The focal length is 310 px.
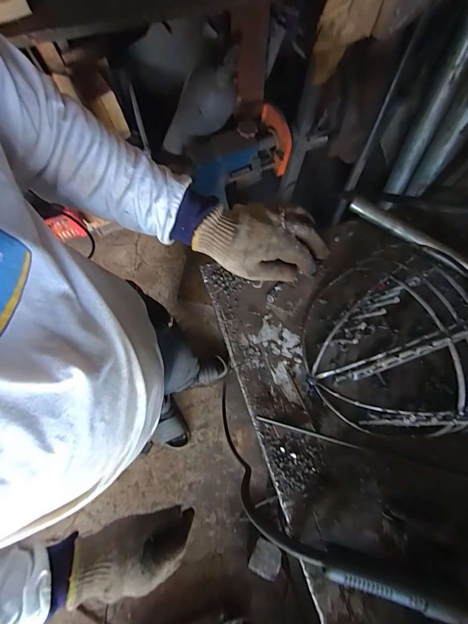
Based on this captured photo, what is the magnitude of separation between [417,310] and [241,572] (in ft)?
3.79

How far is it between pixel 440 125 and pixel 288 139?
464mm

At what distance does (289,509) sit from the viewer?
1.145 feet

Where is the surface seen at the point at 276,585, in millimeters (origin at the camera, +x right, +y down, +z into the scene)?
(148, 933, 1028)

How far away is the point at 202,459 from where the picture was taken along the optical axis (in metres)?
1.18

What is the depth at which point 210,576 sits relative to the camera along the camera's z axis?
1.06m

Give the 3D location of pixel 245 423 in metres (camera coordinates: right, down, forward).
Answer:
(0.050, 0.440, 1.204)

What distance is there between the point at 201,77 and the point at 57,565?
1.14 m

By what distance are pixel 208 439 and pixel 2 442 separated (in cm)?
105.4

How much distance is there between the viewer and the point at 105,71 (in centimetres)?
122.5

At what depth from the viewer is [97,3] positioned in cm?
73.8

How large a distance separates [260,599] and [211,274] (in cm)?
118.4

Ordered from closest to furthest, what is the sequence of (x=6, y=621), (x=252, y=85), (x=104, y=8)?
(x=6, y=621) → (x=104, y=8) → (x=252, y=85)

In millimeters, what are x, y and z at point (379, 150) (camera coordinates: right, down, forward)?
(624, -686, 1307)

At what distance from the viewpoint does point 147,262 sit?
1.40 meters

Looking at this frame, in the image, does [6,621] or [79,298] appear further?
[6,621]

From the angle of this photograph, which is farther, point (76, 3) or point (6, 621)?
point (76, 3)

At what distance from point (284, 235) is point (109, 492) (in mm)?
1187

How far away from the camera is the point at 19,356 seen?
21.5 centimetres

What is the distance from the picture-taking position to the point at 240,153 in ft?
3.61

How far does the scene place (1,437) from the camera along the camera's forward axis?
21.7 centimetres

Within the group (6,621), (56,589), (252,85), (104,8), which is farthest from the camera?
(252,85)

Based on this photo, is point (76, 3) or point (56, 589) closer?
point (56, 589)
